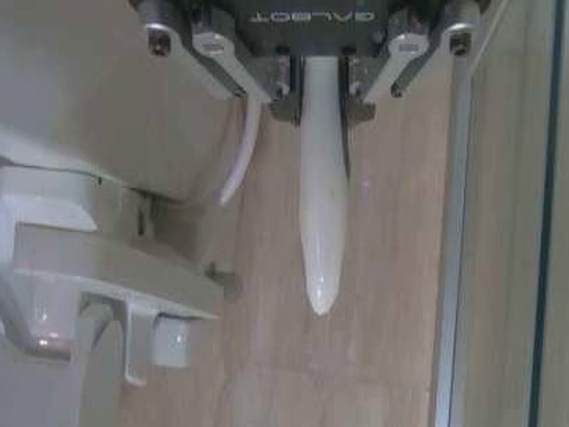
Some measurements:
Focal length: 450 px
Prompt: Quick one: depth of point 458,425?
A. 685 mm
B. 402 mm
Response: A. 685 mm

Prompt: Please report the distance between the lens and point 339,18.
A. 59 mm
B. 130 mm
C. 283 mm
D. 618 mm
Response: B. 130 mm

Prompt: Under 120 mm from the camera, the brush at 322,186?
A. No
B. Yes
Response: A. No

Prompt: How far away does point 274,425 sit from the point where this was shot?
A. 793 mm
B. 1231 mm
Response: A. 793 mm

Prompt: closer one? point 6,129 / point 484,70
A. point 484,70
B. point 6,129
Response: B. point 6,129

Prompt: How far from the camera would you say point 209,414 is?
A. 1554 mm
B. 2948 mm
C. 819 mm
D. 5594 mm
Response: C. 819 mm

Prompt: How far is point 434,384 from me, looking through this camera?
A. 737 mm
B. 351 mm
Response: A. 737 mm

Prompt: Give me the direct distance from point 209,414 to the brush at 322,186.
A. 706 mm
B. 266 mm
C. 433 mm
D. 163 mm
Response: A. 706 mm

